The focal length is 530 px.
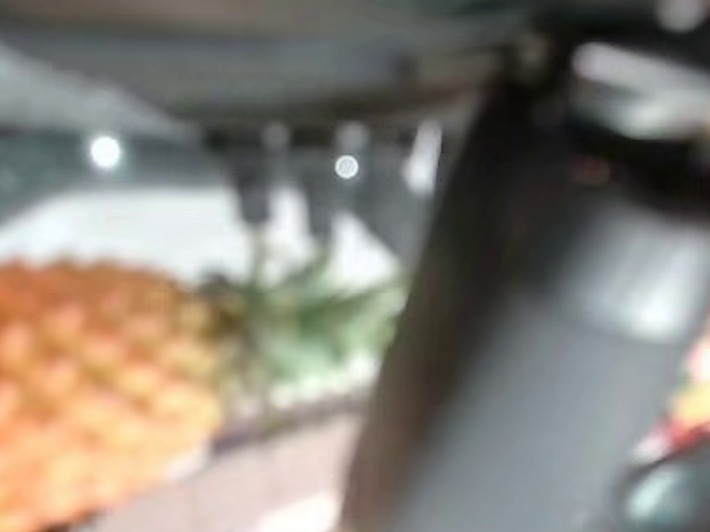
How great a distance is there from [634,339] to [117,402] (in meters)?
0.105

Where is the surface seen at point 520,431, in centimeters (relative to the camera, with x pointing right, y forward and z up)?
(2.0, 6.2, -2.0)

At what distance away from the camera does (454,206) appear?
2.51 inches

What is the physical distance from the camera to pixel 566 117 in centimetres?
5.2

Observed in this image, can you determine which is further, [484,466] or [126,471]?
[126,471]

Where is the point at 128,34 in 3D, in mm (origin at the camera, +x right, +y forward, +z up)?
(-24, 57, 24)

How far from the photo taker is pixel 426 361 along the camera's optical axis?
0.221ft

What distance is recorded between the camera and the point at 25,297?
0.371 feet

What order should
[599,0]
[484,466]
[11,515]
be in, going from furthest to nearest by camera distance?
[11,515]
[484,466]
[599,0]

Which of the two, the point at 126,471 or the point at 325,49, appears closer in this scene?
the point at 325,49

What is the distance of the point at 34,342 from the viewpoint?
0.109 metres

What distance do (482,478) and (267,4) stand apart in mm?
61

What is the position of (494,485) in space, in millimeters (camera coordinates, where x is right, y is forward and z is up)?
(19, 70, -29)

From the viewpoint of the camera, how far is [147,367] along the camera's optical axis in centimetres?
12.2

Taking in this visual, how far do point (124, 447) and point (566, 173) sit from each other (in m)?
0.111

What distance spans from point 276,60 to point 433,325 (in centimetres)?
3.6

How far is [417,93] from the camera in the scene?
2.57 inches

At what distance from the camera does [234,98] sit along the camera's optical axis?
7.0cm

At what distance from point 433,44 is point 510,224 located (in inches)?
0.79

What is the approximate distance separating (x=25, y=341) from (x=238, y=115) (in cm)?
7.0

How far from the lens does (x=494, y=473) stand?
0.223ft

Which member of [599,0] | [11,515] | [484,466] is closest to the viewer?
[599,0]

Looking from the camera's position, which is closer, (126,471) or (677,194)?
(677,194)
